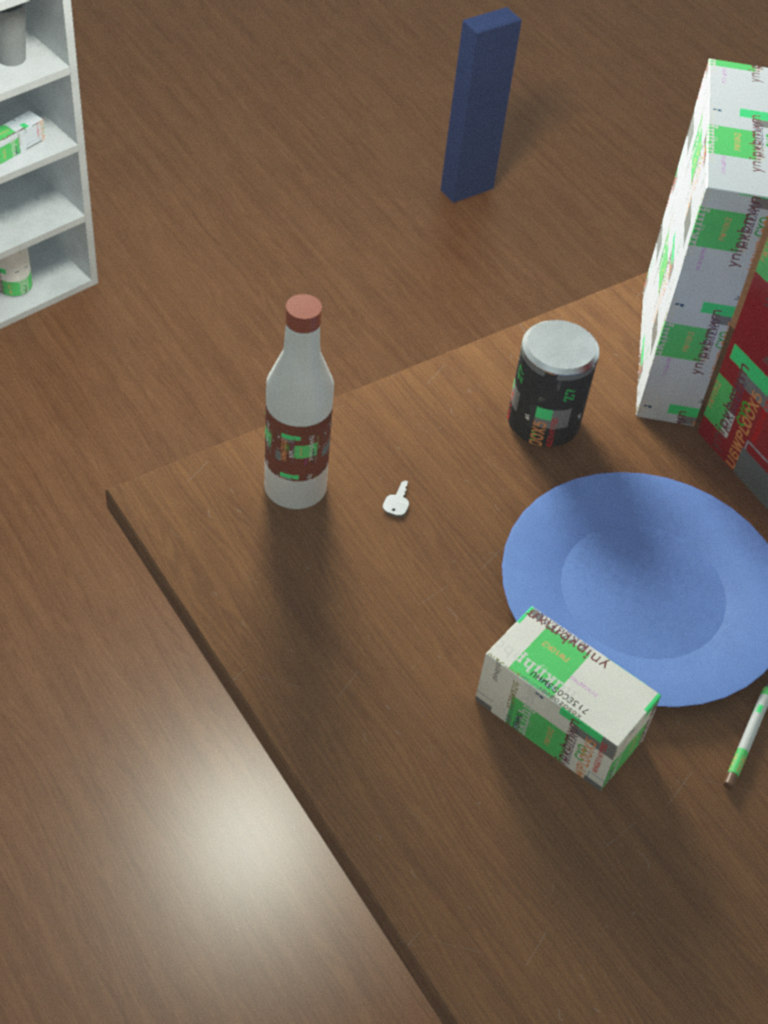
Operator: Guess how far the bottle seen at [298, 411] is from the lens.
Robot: Depth: 4.2 feet.
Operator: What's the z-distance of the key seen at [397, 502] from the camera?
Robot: The camera is 4.6 feet from the key seen at [397, 502].
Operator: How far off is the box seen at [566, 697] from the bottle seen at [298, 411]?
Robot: They're about 1.1 feet apart.
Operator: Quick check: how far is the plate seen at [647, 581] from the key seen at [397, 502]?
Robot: My estimate is 0.8 feet.
